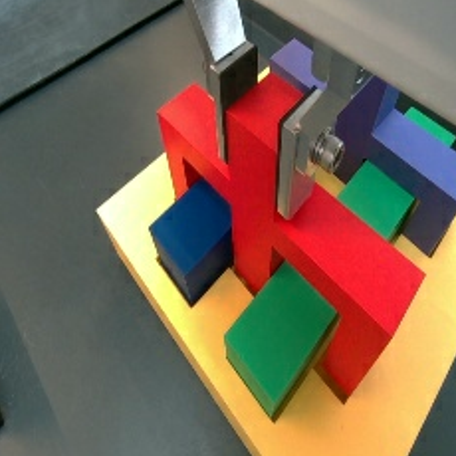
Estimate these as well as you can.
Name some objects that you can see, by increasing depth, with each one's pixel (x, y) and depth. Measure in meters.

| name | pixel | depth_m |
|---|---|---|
| green block | [276, 338] | 0.163 |
| blue block | [193, 236] | 0.190 |
| green block | [371, 195] | 0.203 |
| purple block | [355, 123] | 0.211 |
| green block | [419, 117] | 0.236 |
| purple block | [292, 62] | 0.238 |

